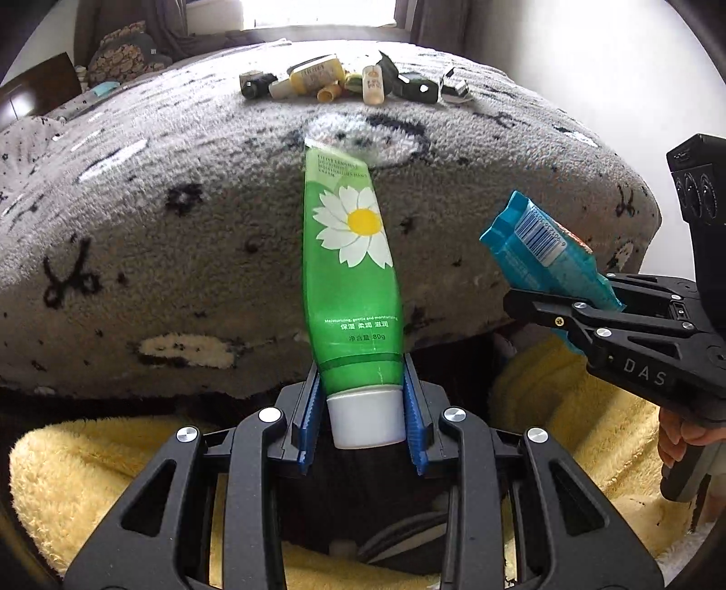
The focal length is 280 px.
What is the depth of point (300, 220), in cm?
16.1
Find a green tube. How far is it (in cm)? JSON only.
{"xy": [351, 297], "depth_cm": 11.2}
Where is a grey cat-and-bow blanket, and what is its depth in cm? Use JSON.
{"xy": [152, 213], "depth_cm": 13.6}
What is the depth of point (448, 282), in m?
0.224
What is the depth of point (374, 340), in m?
0.103
